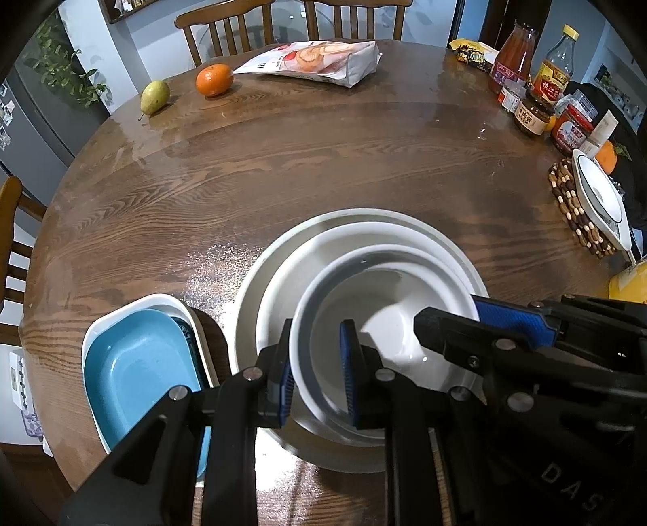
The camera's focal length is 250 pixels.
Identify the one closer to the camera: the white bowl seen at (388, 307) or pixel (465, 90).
white bowl seen at (388, 307)

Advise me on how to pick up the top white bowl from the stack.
Grip it gently by the rim and lift it straight up so it doesn't knock against the dishes beneath it.

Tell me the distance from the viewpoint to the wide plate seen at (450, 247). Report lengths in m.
0.128

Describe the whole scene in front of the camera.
A round brown wooden table holds a stack of white bowls and plates, with a blue dish resting in a white one to the left. A pear, an orange fruit and a snack bag sit near the far edge, and bottles and jars are grouped at the upper right. Wooden chairs stand around the table, and black gripper parts reach in from the bottom.

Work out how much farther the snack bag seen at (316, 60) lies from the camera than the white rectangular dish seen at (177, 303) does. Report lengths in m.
0.102

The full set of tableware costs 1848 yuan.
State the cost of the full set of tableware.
The full set of tableware costs 1848 yuan.

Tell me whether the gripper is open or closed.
The gripper is open, with a clear gap between its two fingers.

